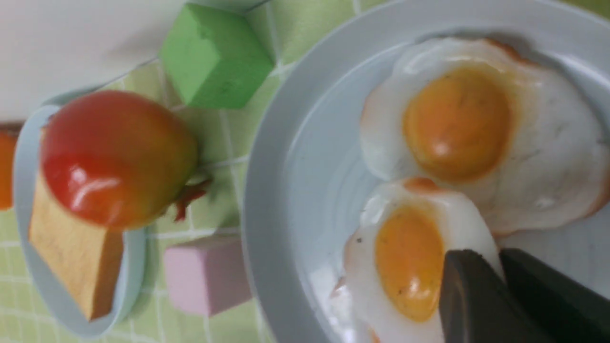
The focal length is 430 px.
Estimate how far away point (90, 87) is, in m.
0.322
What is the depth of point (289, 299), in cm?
21.8
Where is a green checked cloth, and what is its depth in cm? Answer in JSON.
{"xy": [291, 23], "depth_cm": 20.7}
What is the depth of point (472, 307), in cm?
8.8
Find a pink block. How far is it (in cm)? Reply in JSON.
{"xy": [208, 288], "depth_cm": 21.9}
